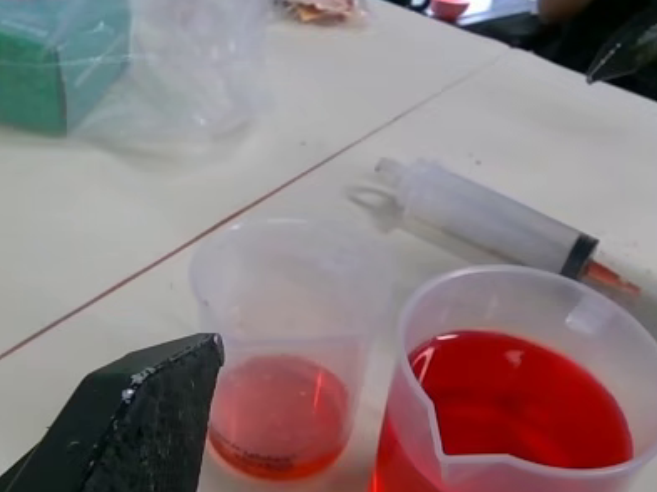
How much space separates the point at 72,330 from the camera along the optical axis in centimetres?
31.8

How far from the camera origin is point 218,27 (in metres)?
0.524

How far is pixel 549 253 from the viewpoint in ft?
1.280

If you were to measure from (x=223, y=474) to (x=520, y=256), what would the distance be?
0.754 feet

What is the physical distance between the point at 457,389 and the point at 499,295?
0.039 meters

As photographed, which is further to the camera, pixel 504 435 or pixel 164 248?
pixel 164 248

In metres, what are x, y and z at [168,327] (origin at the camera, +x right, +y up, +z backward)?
(-0.078, -0.040, -0.326)

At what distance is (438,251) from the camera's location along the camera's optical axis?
0.408m

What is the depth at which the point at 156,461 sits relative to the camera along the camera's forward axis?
76 mm

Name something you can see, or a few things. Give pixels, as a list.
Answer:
- narrow clear cup (280,343)

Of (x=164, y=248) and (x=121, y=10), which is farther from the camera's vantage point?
(x=121, y=10)

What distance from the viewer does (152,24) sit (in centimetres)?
51.4

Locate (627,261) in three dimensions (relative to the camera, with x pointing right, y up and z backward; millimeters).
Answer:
(200, -10, -429)

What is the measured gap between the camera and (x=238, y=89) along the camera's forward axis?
0.532 meters

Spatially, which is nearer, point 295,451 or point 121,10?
point 295,451

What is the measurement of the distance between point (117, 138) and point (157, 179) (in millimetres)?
51

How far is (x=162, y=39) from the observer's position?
51.2 centimetres

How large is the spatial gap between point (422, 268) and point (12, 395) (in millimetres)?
222
